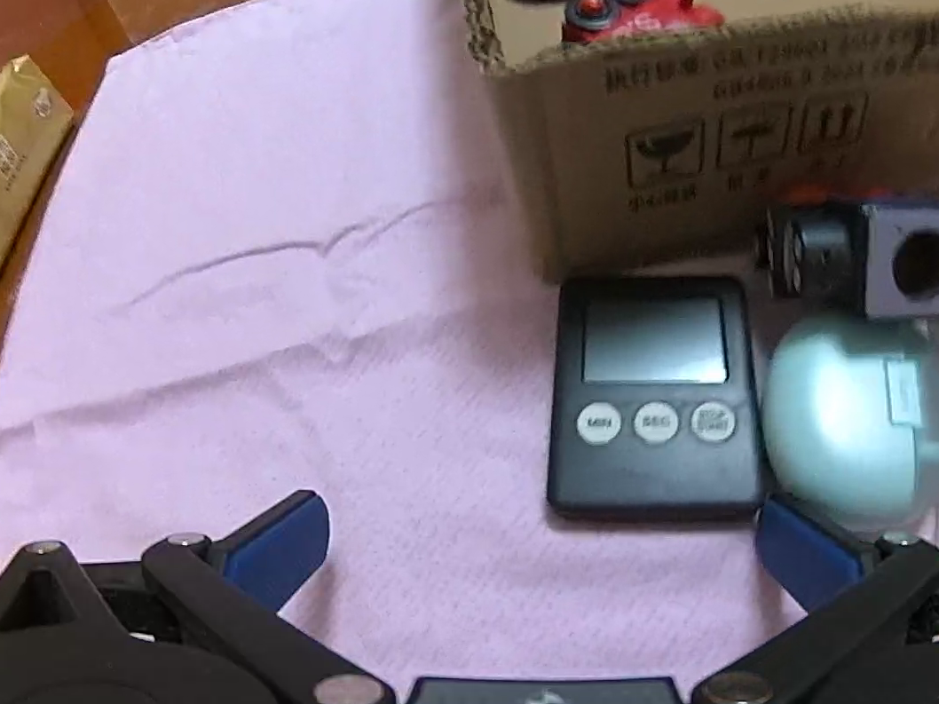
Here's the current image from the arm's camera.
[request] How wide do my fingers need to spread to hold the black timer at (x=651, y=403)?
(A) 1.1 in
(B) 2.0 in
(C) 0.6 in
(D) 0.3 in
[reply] B
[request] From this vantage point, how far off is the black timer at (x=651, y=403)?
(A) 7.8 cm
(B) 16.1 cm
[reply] B
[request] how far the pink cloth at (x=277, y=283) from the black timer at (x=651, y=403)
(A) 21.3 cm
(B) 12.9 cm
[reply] B
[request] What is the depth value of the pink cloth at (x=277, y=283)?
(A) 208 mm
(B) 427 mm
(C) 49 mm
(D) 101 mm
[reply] A
